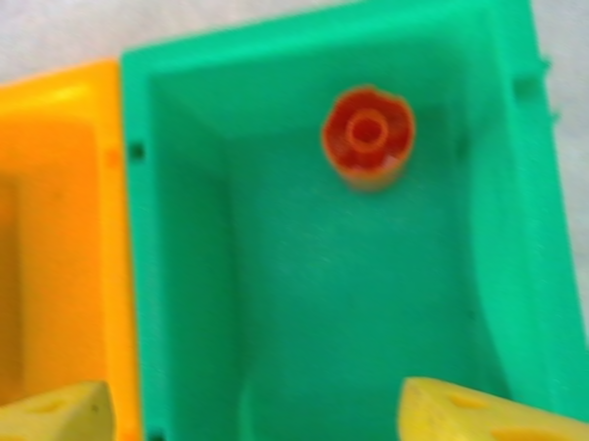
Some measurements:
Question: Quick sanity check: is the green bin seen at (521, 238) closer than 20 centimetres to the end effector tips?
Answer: Yes

